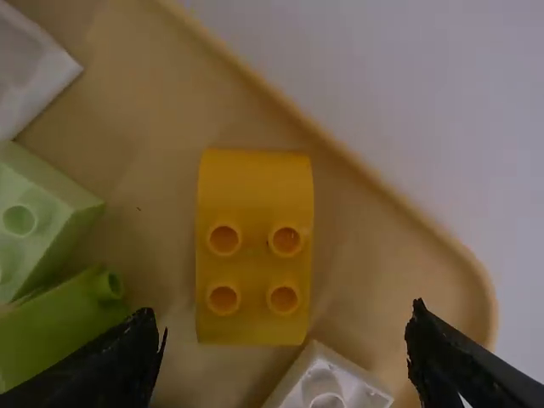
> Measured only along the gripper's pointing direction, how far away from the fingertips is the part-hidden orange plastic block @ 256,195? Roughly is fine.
Approx. 1 centimeter.
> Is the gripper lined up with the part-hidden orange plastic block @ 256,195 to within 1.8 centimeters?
no
